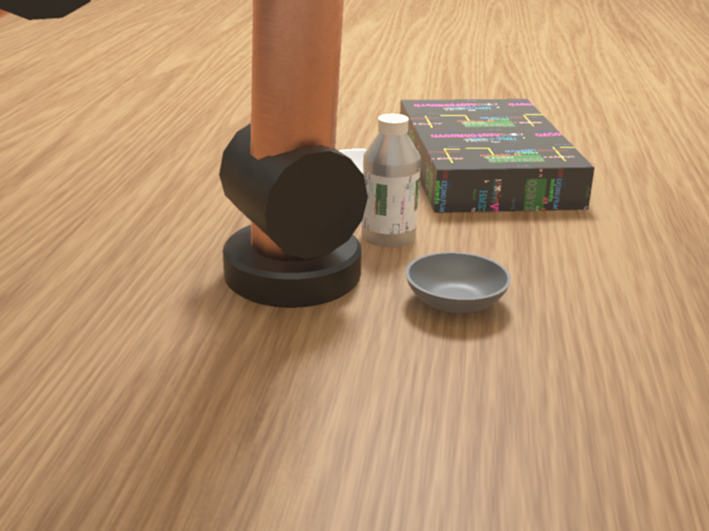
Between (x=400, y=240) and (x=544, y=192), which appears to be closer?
(x=400, y=240)

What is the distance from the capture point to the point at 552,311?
80.0 centimetres

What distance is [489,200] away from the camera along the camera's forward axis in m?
0.997

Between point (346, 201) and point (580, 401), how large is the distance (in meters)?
0.262

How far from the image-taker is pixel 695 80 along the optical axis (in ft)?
5.079

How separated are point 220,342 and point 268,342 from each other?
1.57 inches

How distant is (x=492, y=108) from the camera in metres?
1.190

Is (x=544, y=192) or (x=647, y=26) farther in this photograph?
(x=647, y=26)

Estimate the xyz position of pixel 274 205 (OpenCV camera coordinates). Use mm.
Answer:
(-67, -50, 746)

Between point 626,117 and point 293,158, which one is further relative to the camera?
point 626,117

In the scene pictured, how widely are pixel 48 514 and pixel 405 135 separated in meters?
0.498

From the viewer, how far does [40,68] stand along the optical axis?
60.48 inches

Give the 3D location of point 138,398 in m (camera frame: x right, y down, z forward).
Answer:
(-0.162, 0.100, 0.667)

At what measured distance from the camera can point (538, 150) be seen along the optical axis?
40.95 inches

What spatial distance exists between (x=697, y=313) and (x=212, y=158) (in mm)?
626

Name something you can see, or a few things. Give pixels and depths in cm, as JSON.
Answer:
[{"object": "bottle", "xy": [391, 185], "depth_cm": 88.4}, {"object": "box", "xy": [494, 157], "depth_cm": 101.5}]

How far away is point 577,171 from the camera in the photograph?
3.252 feet

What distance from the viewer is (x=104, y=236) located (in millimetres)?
924
